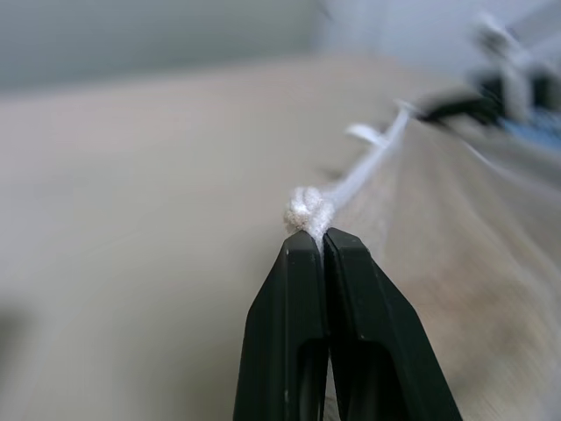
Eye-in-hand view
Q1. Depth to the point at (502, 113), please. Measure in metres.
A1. Roughly 0.326 metres.

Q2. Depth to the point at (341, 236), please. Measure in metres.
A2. Roughly 0.085 metres.

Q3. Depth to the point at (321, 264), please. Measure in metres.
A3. Roughly 0.082 metres.

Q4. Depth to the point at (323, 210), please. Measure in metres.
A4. Roughly 0.097 metres.

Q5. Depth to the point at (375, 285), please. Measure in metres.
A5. Roughly 0.067 metres.

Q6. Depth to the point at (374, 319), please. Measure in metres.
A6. Roughly 0.061 metres.

